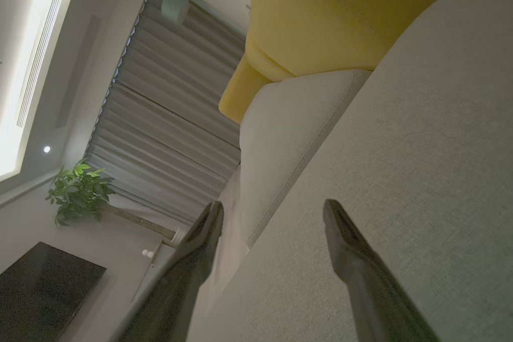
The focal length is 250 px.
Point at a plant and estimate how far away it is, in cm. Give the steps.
Location: (80, 190)
Edge pixels: (62, 226), (91, 171)
Size in pixels = √((91 − 62)² + (226 − 171)²) = 62 px
Physical size ≈ 73.4 cm
Depth = focal length × physical size ÷ size in pixels = 250 × 73.4 ÷ 62 = 296.0 cm
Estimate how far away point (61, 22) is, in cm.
226.8
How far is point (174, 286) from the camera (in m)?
0.067
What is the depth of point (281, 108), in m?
0.937
